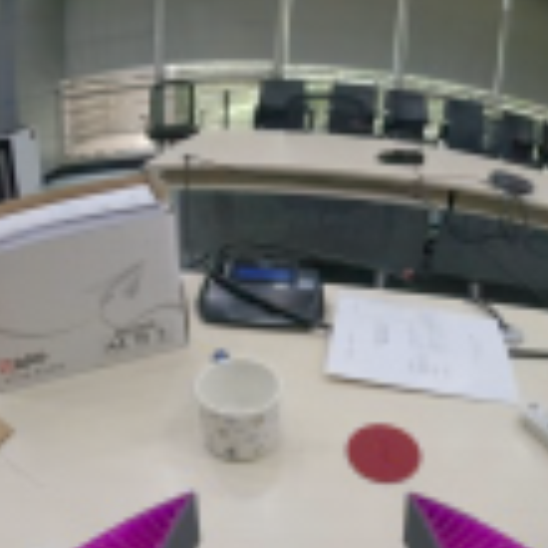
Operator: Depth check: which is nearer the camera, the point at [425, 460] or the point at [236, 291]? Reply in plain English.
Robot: Looks like the point at [425, 460].
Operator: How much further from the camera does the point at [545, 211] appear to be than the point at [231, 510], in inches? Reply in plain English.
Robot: Close to 47.5 inches.
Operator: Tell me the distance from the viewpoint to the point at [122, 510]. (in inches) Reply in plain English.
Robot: Depth: 15.5 inches.
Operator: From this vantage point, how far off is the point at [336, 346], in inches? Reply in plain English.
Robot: Depth: 25.1 inches.
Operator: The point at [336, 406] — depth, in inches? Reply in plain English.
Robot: Roughly 21.4 inches.
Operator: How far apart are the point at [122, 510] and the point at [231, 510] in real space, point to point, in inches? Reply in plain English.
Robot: approx 4.7 inches
